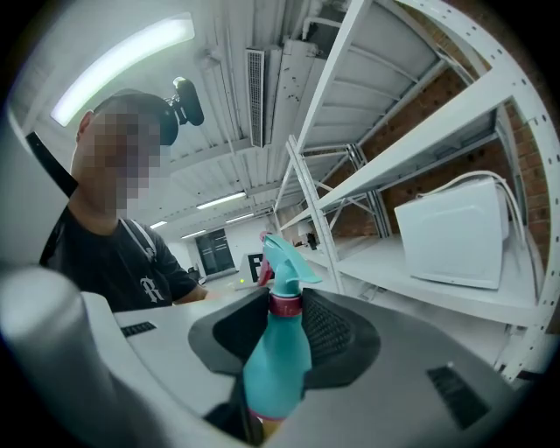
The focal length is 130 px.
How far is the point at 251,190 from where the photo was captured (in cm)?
375.2

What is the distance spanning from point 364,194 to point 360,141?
0.47m

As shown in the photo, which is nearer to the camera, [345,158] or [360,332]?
[360,332]

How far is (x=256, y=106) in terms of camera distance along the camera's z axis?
1087 millimetres

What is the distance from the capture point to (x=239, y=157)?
2.21m

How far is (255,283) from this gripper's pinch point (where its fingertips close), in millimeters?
74

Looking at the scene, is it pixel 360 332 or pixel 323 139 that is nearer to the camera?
pixel 360 332

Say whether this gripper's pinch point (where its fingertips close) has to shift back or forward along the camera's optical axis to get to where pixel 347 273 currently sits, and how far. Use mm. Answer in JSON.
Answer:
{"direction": "forward", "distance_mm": 600}

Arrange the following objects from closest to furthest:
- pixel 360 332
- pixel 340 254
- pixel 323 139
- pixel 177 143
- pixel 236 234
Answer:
pixel 360 332 < pixel 323 139 < pixel 340 254 < pixel 177 143 < pixel 236 234

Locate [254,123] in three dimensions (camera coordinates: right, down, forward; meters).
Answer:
(-0.353, -1.214, 1.340)

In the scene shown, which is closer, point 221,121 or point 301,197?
point 221,121

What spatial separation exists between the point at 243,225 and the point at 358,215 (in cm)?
480.8

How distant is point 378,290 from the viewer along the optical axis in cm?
91.9

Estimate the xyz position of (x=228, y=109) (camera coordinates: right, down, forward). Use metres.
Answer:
(-0.657, -1.381, 1.218)

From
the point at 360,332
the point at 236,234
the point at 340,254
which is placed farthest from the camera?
the point at 236,234

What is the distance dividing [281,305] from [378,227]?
1250mm

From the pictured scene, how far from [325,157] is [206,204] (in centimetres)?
274.6

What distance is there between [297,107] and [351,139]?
0.77 m

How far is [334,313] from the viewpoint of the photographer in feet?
0.21

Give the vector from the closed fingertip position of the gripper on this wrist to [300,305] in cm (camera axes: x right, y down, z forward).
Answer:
(2.1, 1.6, -0.5)

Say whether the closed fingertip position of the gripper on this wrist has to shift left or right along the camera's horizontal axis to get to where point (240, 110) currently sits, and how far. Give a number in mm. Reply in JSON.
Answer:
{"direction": "left", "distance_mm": 539}

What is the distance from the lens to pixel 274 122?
1337 millimetres

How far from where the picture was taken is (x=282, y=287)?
0.319 ft

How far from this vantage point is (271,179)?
3667 mm

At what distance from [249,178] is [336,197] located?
2.94 metres

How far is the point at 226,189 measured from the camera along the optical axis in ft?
10.68

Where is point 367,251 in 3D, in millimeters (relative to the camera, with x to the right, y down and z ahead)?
(584, 186, 814)
